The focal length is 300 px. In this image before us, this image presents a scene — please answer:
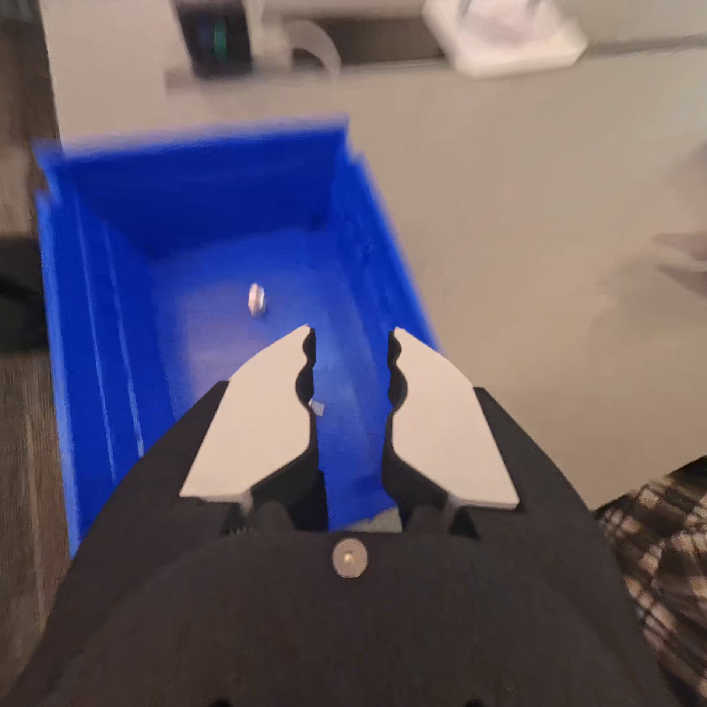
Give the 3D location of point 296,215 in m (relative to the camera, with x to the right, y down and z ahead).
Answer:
(-0.058, -0.140, 0.302)

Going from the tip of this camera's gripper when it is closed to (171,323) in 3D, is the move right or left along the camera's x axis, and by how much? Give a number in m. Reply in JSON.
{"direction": "left", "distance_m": 0.164}

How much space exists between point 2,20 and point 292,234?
206.7cm

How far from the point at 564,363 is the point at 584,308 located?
0.08m

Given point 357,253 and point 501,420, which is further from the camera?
point 357,253

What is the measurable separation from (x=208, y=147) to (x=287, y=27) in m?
0.33

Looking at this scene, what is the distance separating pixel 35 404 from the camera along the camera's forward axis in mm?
888

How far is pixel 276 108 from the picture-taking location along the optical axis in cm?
35.5

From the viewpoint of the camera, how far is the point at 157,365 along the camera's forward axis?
9.71 inches

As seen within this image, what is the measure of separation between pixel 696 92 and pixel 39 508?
5.547 feet

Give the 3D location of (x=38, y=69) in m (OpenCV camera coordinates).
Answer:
(-1.267, -1.141, 1.193)

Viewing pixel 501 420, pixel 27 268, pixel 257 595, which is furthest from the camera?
pixel 27 268

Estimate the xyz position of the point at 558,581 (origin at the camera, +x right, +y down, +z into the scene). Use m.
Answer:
(0.035, 0.039, 0.051)

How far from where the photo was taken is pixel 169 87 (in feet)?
1.12

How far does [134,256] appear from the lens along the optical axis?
262 millimetres

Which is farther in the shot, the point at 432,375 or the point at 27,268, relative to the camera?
the point at 27,268

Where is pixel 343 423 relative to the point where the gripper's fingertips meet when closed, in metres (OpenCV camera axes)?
(-0.008, 0.073, 0.125)

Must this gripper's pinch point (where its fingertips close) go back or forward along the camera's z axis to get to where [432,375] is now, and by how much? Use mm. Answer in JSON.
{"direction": "back", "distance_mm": 46}

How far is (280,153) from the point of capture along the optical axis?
24.0 cm

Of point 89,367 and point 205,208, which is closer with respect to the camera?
point 89,367

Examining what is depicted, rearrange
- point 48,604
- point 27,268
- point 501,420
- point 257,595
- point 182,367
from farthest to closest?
point 27,268
point 48,604
point 182,367
point 501,420
point 257,595

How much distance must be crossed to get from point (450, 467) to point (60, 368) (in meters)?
0.20

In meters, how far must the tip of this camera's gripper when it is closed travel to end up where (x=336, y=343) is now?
0.14

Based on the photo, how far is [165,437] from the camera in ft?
0.24

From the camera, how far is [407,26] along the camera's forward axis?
0.43m

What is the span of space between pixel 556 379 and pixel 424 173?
0.28 m

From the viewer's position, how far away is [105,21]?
0.35 meters
